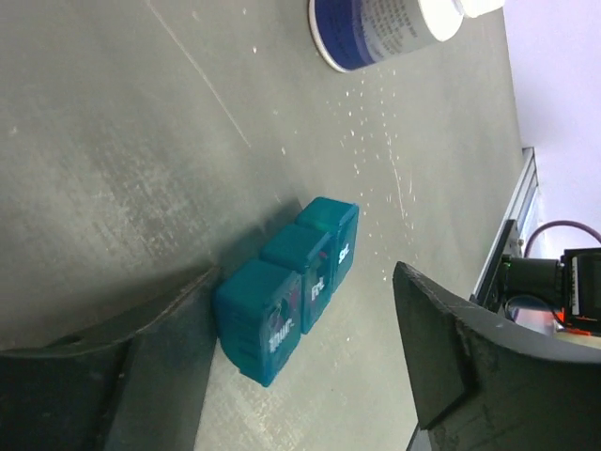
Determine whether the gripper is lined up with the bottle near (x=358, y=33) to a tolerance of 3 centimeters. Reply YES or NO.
NO

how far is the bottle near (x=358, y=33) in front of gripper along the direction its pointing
about 0.114 meters

